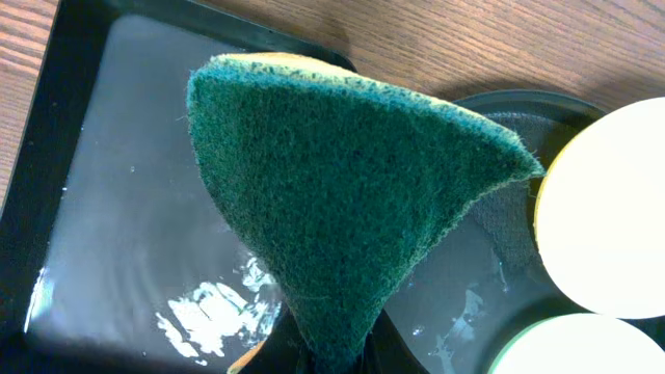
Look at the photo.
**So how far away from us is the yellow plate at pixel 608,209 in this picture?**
Somewhere near 28.7 centimeters.

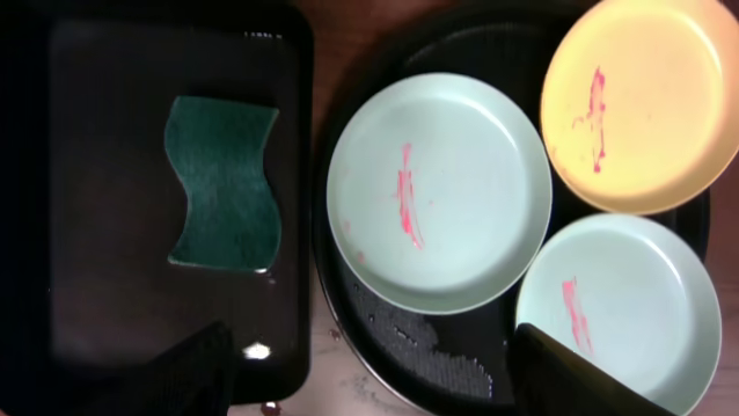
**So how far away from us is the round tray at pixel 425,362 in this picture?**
Somewhere near 31.2 centimeters.

